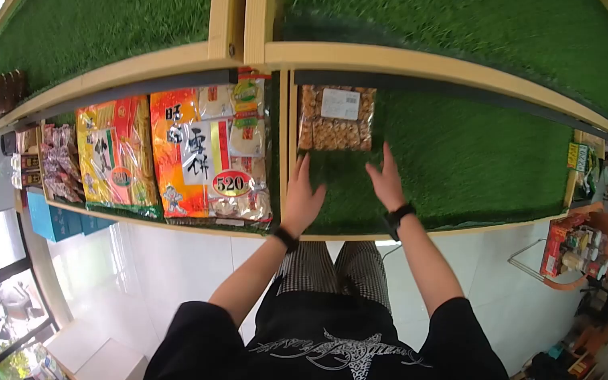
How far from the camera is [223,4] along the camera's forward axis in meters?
0.141

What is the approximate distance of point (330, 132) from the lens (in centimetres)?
53.4

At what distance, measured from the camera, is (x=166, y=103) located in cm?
52.0

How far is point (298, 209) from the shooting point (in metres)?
0.437

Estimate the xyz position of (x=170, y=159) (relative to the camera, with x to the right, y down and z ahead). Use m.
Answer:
(-0.341, -0.072, 0.556)

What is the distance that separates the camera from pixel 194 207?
58.7 cm

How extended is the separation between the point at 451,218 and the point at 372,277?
11.89 inches

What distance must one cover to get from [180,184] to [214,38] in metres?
0.499

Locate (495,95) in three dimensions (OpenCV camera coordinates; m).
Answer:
(0.571, -0.265, 0.525)

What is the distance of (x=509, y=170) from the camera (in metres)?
0.597

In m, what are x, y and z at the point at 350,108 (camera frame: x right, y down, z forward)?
(0.100, -0.175, 0.507)

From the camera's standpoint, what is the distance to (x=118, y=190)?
2.015 ft

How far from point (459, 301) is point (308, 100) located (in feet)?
1.588

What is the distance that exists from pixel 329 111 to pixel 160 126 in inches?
16.85

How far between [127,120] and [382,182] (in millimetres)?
688

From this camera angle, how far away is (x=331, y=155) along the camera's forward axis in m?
0.607

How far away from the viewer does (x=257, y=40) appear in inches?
6.04

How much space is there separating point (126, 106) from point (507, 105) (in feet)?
3.751
